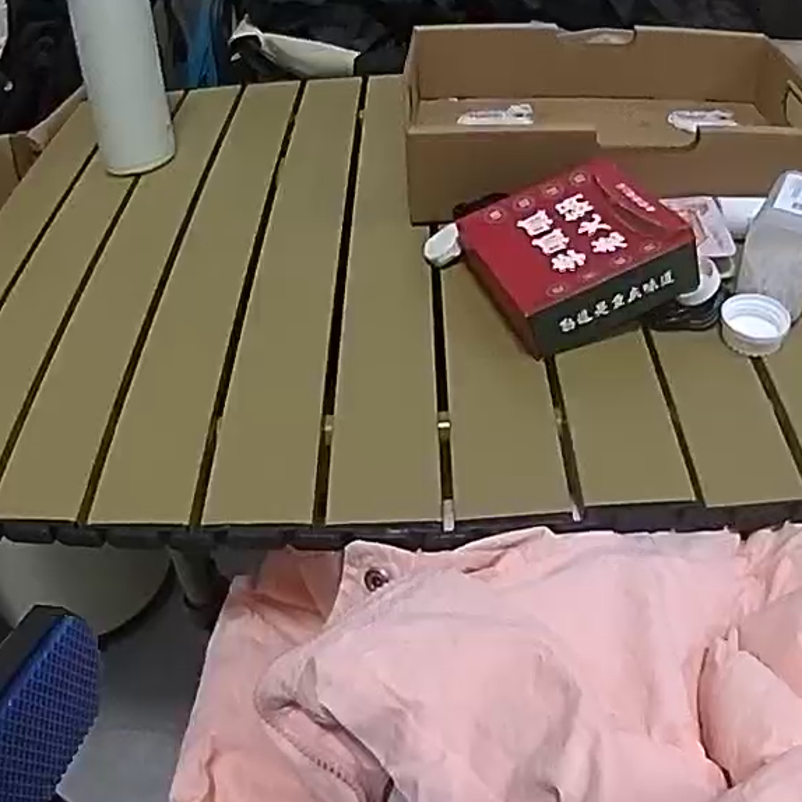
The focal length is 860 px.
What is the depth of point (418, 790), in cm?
26.4
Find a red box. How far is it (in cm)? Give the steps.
Location: (577, 254)
Opposite edges: (490, 294), (677, 213)
Apparent span = sqrt((677 - 490)^2 + (294 - 213)^2) = 204 px
Physical span ≈ 11.3 cm
Distance = focal length * physical span / apparent span = 860 * 11.3 / 204 = 47.6 cm
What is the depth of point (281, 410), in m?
0.429
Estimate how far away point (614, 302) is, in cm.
44.4
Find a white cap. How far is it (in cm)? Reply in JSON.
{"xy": [756, 324], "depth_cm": 45.2}
